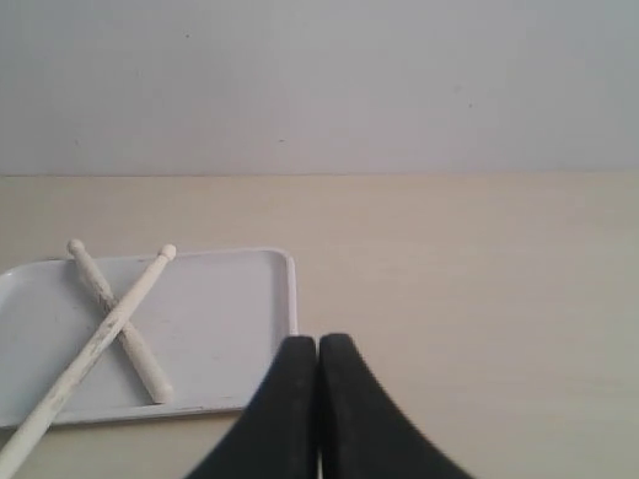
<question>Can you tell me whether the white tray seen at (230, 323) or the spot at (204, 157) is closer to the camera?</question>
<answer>The white tray seen at (230, 323).</answer>
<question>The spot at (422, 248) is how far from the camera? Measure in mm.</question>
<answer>555 millimeters.</answer>
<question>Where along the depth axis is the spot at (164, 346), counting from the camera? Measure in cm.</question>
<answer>44.6 centimeters.</answer>
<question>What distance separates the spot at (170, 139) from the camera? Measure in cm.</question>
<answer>69.7 centimeters.</answer>
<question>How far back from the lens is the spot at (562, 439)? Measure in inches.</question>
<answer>14.4 inches.</answer>
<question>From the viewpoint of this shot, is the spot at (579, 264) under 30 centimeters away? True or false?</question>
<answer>False.</answer>
